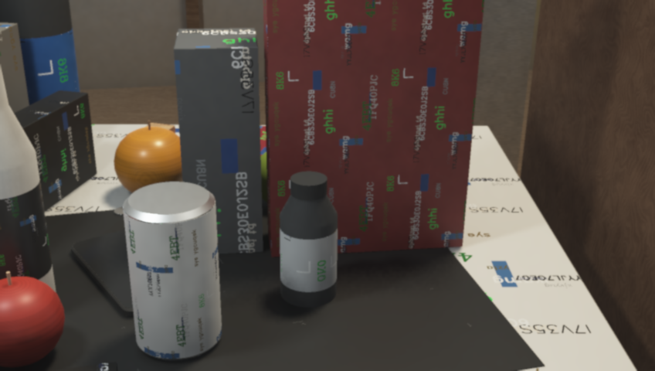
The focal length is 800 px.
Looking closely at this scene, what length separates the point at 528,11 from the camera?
2097 mm

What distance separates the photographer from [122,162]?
83.4 centimetres

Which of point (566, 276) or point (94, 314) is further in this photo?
point (566, 276)

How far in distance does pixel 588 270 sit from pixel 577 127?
0.533 ft

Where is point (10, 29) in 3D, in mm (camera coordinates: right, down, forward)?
(-332, -163, 834)

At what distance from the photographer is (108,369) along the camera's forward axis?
0.57 meters

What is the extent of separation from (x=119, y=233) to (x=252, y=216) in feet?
0.45

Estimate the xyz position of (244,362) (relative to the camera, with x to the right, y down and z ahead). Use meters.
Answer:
(-0.062, 0.133, 0.599)

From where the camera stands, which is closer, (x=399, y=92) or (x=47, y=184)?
(x=399, y=92)

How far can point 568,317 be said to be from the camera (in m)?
0.66

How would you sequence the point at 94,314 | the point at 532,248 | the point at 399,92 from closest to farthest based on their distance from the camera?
the point at 94,314
the point at 399,92
the point at 532,248

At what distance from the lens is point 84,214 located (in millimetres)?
830

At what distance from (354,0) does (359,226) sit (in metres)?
0.21

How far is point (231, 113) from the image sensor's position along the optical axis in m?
0.70

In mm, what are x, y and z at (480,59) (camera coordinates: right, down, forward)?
(413, -338, 2146)

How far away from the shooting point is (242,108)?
2.295ft

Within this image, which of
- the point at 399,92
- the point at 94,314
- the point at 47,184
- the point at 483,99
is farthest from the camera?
the point at 483,99

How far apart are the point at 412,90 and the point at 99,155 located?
0.46 meters

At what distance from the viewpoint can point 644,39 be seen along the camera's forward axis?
2.367 ft

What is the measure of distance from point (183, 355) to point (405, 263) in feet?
0.78

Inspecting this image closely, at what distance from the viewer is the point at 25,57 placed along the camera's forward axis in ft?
2.93

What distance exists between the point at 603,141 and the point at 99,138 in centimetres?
62.2
